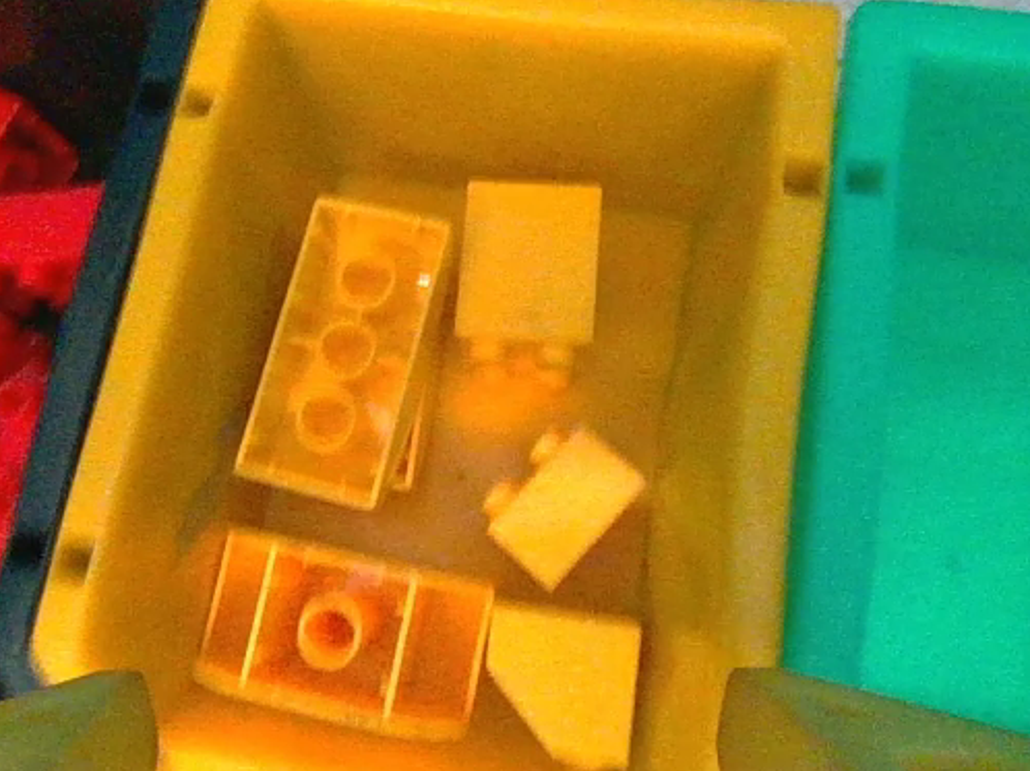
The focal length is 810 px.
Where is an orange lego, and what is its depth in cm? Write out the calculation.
Pixel: (348, 362)
Edge pixels: (308, 494), (393, 211)
Size in the image = √((393 − 308)² + (494 − 211)²) = 295 px
Actual size ≈ 6.5 cm
Depth = focal length × actual size / size in the image = 810 × 6.5 / 295 = 17.8 cm
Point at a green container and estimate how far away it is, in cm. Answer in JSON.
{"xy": [937, 507], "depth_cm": 19.6}
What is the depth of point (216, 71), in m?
0.156
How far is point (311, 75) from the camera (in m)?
0.179
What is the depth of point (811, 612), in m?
0.124
